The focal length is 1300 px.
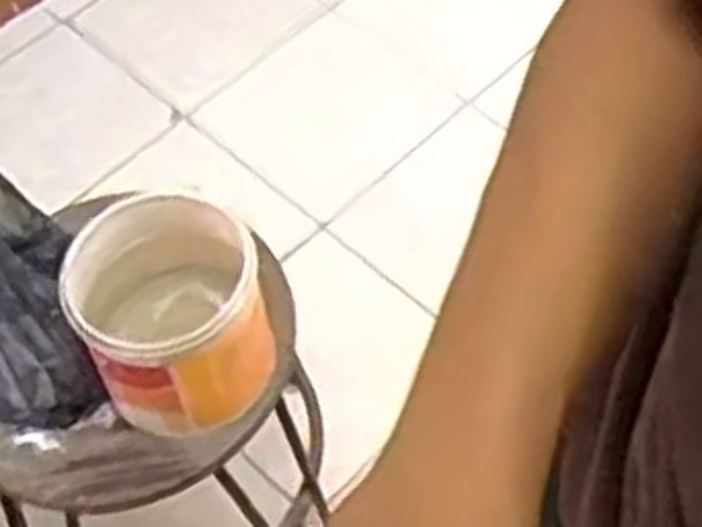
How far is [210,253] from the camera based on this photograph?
1236 mm

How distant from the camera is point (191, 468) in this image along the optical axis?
1202mm

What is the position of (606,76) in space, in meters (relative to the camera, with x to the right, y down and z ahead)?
(0.081, -0.059, 0.406)

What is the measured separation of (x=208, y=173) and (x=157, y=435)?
75.7 cm

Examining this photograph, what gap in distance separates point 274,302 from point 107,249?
0.16m

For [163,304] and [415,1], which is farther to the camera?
[415,1]

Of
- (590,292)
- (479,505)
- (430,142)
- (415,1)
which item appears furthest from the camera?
(415,1)

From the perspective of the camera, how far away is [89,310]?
117.8 centimetres

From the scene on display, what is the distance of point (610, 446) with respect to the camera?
44.7 centimetres

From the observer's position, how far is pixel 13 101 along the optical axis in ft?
6.61

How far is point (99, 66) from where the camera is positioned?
2.03 meters

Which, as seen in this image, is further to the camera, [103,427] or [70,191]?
[70,191]

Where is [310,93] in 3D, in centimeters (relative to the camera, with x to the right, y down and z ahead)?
(-6.2, -26.4, 202.6)

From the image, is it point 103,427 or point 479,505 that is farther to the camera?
point 103,427

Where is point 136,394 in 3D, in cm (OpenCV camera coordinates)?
(-18.0, 10.9, 115.9)

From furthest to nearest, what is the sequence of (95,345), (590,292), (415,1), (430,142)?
(415,1), (430,142), (95,345), (590,292)

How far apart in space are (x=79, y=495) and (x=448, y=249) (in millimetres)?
822

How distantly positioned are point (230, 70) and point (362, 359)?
21.00 inches

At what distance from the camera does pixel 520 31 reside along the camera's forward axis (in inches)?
86.11

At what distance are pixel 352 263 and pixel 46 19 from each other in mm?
681

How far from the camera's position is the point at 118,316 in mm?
1212

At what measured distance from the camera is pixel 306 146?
195.2 centimetres

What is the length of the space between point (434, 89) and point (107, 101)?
20.75 inches
